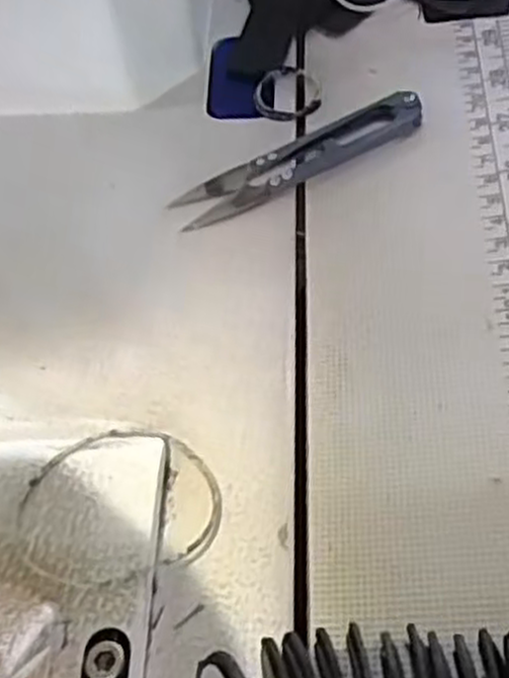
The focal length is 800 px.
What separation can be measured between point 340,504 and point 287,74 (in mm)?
189

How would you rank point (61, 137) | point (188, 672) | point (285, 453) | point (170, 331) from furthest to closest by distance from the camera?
point (61, 137) > point (170, 331) > point (285, 453) > point (188, 672)

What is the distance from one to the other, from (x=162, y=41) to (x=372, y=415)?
6.92 inches

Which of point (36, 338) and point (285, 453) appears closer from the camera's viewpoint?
point (285, 453)

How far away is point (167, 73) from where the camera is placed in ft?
1.08

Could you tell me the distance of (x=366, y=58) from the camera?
0.33 metres

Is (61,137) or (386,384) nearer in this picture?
(386,384)

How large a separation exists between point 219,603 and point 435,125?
19.4cm

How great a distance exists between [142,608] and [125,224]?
0.15 metres

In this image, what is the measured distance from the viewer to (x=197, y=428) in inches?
9.97

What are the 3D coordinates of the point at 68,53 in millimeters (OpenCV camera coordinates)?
(-71, -111, 311)

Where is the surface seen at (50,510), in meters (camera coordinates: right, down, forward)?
(-0.058, 0.049, 0.235)

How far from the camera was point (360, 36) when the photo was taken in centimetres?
33.9

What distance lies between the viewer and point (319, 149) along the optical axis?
0.30 metres

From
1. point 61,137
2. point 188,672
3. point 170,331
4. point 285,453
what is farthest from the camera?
point 61,137

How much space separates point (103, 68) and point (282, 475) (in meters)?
0.18

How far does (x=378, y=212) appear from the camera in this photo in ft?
0.95

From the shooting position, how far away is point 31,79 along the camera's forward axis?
0.32m

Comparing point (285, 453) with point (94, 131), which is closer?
point (285, 453)

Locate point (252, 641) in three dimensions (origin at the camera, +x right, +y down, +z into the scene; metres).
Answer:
(0.000, 0.081, 0.218)

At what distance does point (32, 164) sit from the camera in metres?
0.32

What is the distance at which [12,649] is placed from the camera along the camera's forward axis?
200mm

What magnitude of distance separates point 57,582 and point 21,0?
0.20 meters
